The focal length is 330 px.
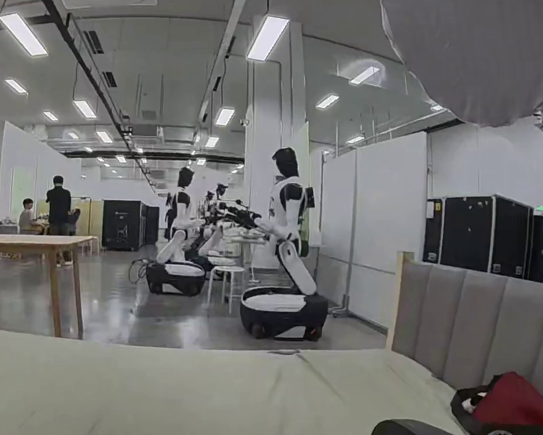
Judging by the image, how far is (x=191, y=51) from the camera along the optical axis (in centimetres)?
669.6

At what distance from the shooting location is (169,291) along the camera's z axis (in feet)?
12.05

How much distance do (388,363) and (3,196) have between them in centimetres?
732.8

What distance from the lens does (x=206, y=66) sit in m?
7.33

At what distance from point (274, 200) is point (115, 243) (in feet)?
18.02

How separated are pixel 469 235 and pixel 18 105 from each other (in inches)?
375.23

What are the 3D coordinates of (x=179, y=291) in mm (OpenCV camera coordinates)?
(-1075, 871, 3705)

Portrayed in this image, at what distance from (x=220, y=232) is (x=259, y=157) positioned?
1.84 meters

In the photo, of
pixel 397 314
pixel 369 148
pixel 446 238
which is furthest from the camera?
pixel 446 238

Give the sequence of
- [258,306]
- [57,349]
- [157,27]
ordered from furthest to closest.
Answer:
[157,27] > [258,306] > [57,349]

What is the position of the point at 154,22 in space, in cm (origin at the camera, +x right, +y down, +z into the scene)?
(-206.3, -402.2, 565.5)

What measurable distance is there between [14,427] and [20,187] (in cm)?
752.4

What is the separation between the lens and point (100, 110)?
722.1 cm

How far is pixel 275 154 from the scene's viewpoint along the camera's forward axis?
275.2 centimetres

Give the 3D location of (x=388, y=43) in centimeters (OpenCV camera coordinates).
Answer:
(265.2, -368.3, 630.1)

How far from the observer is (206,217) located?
3868mm

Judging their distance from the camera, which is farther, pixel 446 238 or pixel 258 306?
pixel 446 238

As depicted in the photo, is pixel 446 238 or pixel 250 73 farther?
pixel 250 73

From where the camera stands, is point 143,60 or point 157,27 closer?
point 157,27

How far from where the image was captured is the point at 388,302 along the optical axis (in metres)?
2.87

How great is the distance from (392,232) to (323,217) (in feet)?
4.29

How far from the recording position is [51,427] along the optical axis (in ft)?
1.44

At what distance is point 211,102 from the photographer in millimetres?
7856
